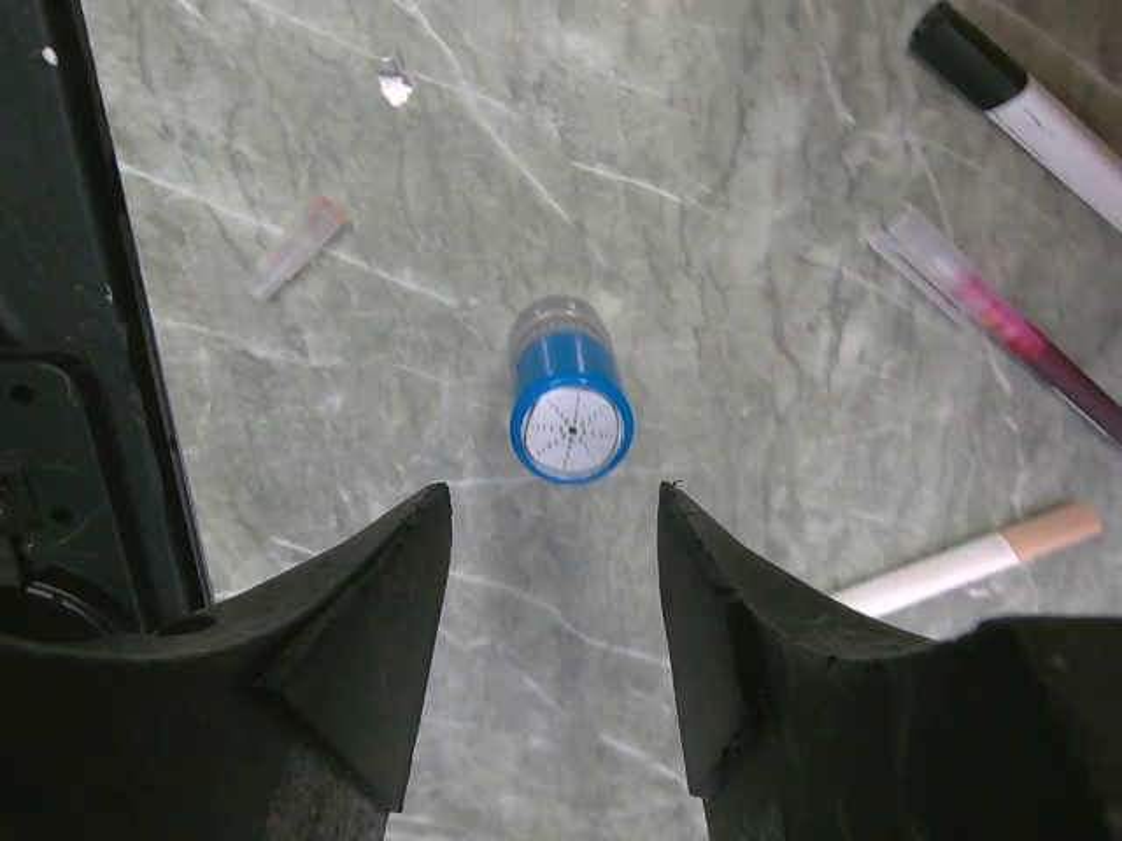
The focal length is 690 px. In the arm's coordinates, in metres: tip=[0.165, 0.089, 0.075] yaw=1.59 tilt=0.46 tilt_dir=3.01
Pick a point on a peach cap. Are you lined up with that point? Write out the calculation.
Peach cap: at (1052, 530)
Going straight down, the gripper lands at: (548, 485)
Offset right in the image ≈ 0.179 m
Offset up in the image ≈ -0.058 m
Image right, in the arm's axes = (cos(yaw), sin(yaw)) = (cos(1.59), sin(1.59)) = (-0.019, 1.000)
Image up, in the arm's axes = (-sin(yaw), cos(yaw)) = (-1.000, -0.019)
Move = offset right * image right + offset up * image up = 0.179 * (-0.019, 1.000) + (-0.058) * (-1.000, -0.019) = (0.055, 0.180) m
Target = tip + move = (0.165, 0.089) + (0.055, 0.180) = (0.220, 0.269) m
Length of the move = sqrt(0.055^2 + 0.180^2) = 0.188 m
Lined up (within 0.02 m)? 0.188 >= 0.02, so no
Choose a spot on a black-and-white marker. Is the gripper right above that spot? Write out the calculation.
Black-and-white marker: at (1026, 109)
Going straight down, the gripper lands at: (548, 485)
Offset right in the image ≈ 0.129 m
Offset up in the image ≈ 0.078 m
Image right, in the arm's axes = (cos(yaw), sin(yaw)) = (cos(1.59), sin(1.59)) = (-0.019, 1.000)
Image up, in the arm's axes = (-sin(yaw), cos(yaw)) = (-1.000, -0.019)
Move = offset right * image right + offset up * image up = 0.129 * (-0.019, 1.000) + 0.078 * (-1.000, -0.019) = (-0.080, 0.128) m
Target = tip + move = (0.165, 0.089) + (-0.080, 0.128) = (0.085, 0.217) m
Length of the move = sqrt((-0.080)^2 + 0.128^2) = 0.151 m
Lined up (within 0.02 m)? 0.151 >= 0.02, so no
